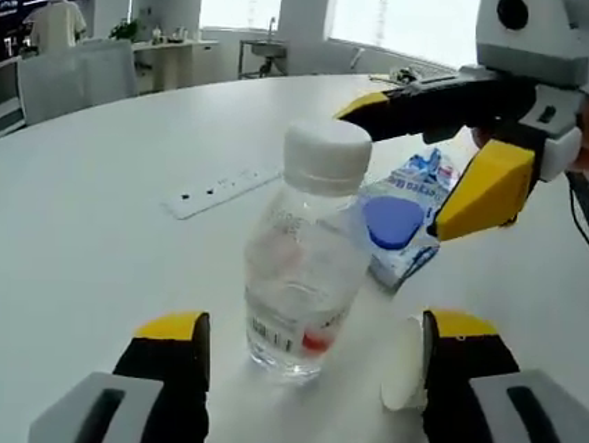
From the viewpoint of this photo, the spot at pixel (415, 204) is 38.1 centimeters away.
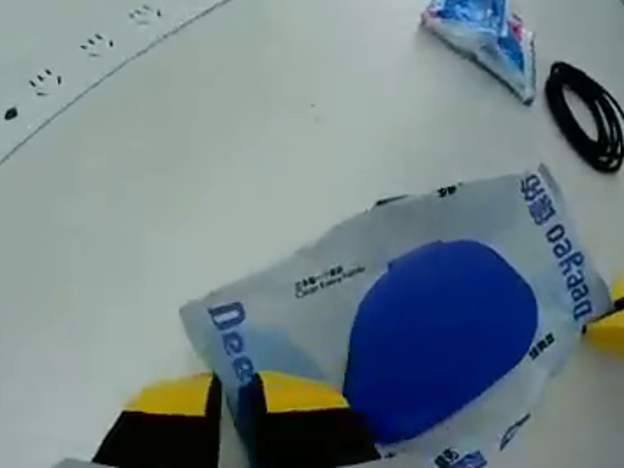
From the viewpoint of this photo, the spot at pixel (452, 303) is 15.1 centimeters away.
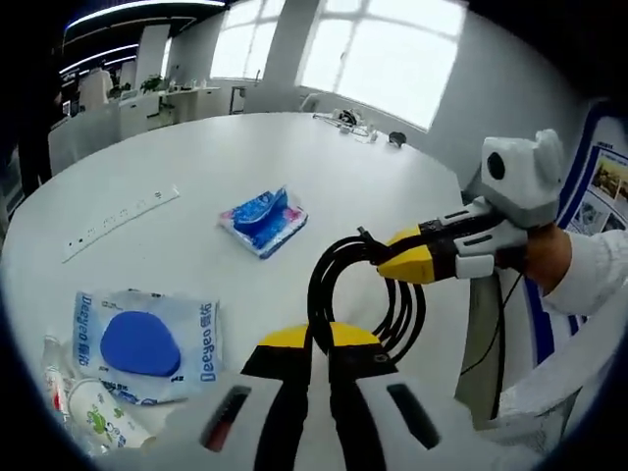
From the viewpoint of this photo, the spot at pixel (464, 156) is 151.1 centimeters away.
